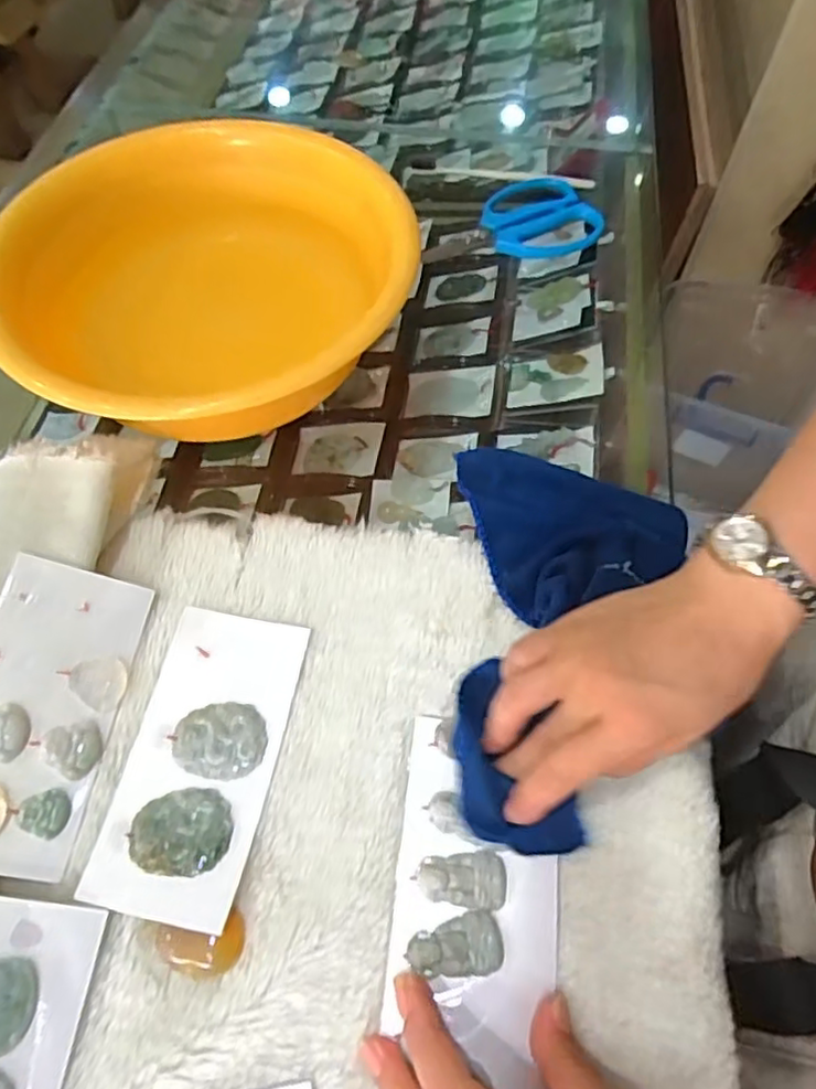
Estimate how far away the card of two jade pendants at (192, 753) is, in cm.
37.2
